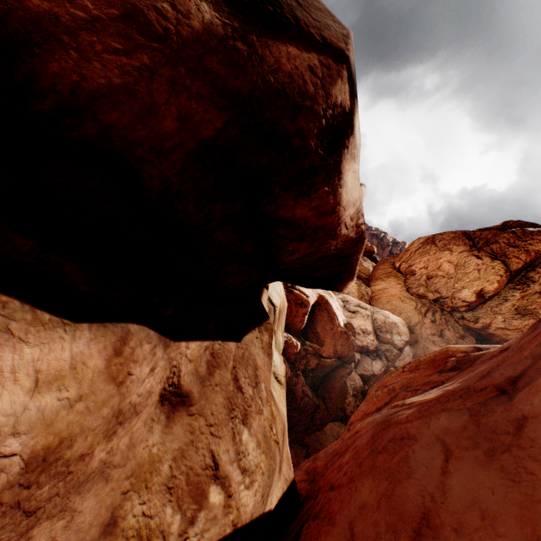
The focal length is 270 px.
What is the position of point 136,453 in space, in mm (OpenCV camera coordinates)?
(-1241, 1695, 2506)

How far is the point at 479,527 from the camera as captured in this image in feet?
6.58

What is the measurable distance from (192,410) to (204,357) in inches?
24.3

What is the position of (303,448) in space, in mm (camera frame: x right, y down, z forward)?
(2675, 14626, 22234)

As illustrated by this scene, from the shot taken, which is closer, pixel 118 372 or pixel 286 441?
pixel 118 372

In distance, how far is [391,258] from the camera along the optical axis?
44.1m

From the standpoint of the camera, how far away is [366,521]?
9.29ft

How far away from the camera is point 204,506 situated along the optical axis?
9.30 ft

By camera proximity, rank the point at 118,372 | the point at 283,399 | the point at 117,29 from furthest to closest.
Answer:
the point at 283,399
the point at 118,372
the point at 117,29

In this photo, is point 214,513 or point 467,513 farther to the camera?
point 214,513

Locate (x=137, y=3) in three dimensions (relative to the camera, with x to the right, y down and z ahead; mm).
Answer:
(-710, -1422, 1442)

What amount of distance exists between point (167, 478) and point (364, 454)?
3.10 meters

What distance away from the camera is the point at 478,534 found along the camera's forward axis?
1.96 m

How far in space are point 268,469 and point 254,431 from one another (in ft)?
1.74

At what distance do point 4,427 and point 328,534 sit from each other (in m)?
3.51

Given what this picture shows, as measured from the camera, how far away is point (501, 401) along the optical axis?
3.60 meters

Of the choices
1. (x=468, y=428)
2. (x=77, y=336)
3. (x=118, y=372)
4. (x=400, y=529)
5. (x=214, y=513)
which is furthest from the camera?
(x=468, y=428)

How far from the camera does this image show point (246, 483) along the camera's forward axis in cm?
334

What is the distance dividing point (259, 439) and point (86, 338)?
2842 millimetres

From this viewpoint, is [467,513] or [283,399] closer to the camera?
[467,513]

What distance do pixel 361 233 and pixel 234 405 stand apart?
277 cm

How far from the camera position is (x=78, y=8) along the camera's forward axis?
133cm

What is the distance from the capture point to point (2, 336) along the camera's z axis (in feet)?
4.96
